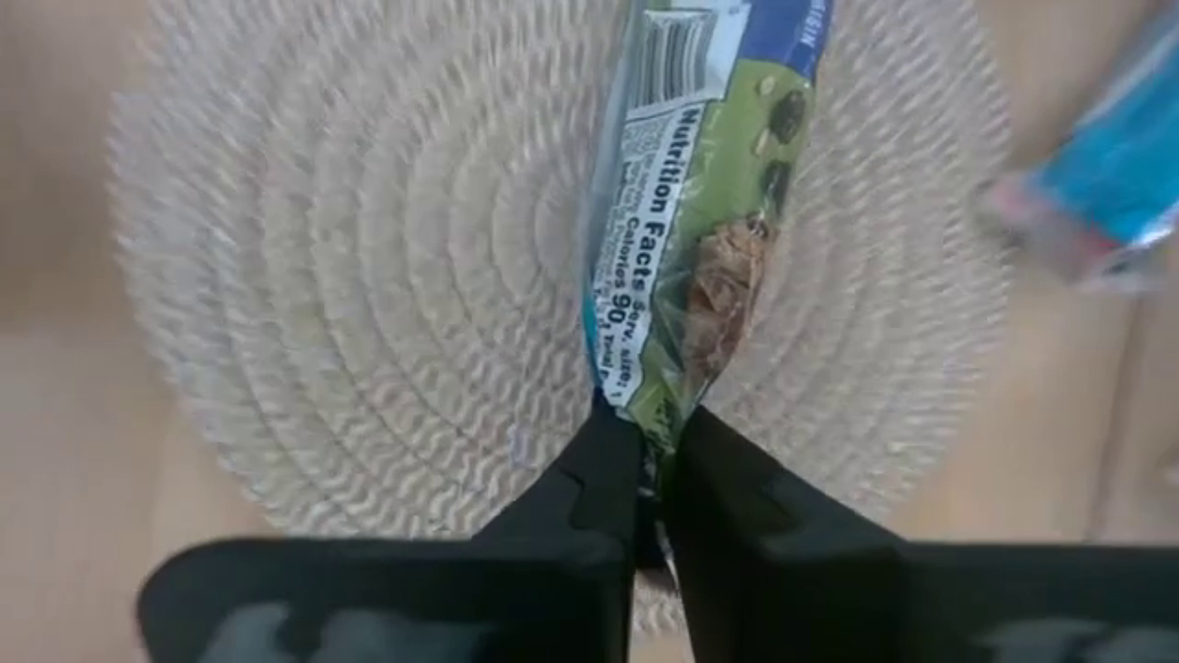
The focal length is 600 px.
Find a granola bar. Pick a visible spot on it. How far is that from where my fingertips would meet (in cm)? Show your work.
Where the fingertips would meet: pixel (647, 435), depth ≈ 10.9 cm
Granola bar: pixel (710, 205), depth ≈ 9.4 cm
Forward = object depth − fingertip depth = 9.4 − 10.9 = -1.5 cm
Right of the fingertips ≈ 0.8 cm
Down from the fingertips ≈ -3.9 cm
Distance = √(forward² + right² + down²) = √((-1.5)² + 0.8² + (-3.9)²) = 4.3 cm
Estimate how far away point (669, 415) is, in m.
0.092
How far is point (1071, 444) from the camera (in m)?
0.153
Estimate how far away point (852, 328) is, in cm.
13.6
